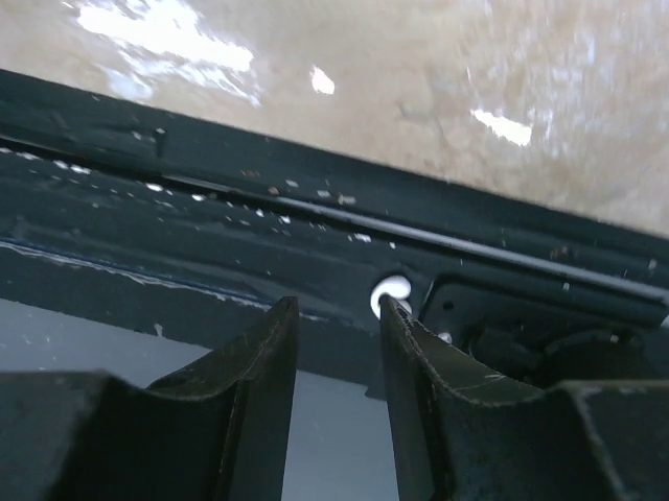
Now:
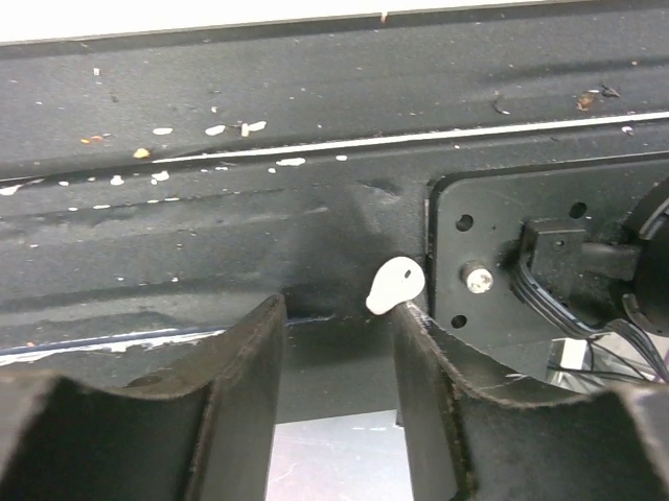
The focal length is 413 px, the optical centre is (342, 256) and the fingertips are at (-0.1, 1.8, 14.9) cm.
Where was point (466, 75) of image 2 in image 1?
[487, 214]
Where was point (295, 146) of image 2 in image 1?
[367, 218]
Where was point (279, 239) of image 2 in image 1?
[338, 273]
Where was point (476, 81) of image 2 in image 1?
[492, 219]
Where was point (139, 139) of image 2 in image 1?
[275, 181]
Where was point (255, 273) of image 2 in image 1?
[317, 286]
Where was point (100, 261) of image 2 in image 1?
[230, 248]
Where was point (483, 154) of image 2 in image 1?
[476, 271]
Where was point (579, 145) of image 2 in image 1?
[533, 285]
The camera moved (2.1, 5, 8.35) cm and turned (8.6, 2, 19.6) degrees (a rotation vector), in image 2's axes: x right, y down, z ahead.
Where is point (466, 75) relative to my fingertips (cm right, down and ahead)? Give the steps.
Same point in image 1: (487, 214)
Lens distortion: small
Without the rotation = (487, 214) rotated by (-8.6, -2, -19.6) degrees = (458, 232)
Parallax in y = 232 - 75 = 157 px
Pixels from centre = 232 - 256 = -24 px
Depth = (focal length * move down - pixels from centre * move ahead) / parallax = (413 * 5 - (-24) * 8.35) / 157 = (2065 - (-200.4)) / 157 = 2265.4 / 157 = 14.4 cm
Right of the camera = (x - centre x) * depth / focal length = (466 - 342) * 14.4 / 413 = 4.3 cm
Down from the camera = (y - centre y) * depth / focal length = (75 - 256) * 14.4 / 413 = -6.3 cm
Offset = (right, down, depth) - fingertips = (4.3, -6.3, 14.4) - (-0.1, 1.8, 14.9) = (4.4, -8.1, -0.5) cm
Between the fingers? no
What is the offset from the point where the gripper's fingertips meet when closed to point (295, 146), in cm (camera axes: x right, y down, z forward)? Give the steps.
Same point in image 1: (367, 218)
Lens distortion: small
Without the rotation = (367, 218) rotated by (-8.6, -2, -19.6) degrees = (349, 275)
Parallax in y = 275 - 146 = 129 px
Pixels from centre = 275 - 256 = 19 px
Depth = (focal length * move down - pixels from centre * move ahead) / parallax = (413 * 5 - 19 * 8.35) / 129 = (2065 - 158.65) / 129 = 1906.35 / 129 = 14.8 cm
Right of the camera = (x - centre x) * depth / focal length = (295 - 342) * 14.8 / 413 = -1.7 cm
Down from the camera = (y - centre y) * depth / focal length = (146 - 256) * 14.8 / 413 = -3.9 cm
Offset = (right, down, depth) - fingertips = (-1.7, -3.9, 14.8) - (-0.1, 1.8, 14.9) = (-1.6, -5.7, -0.1) cm
Between the fingers? no
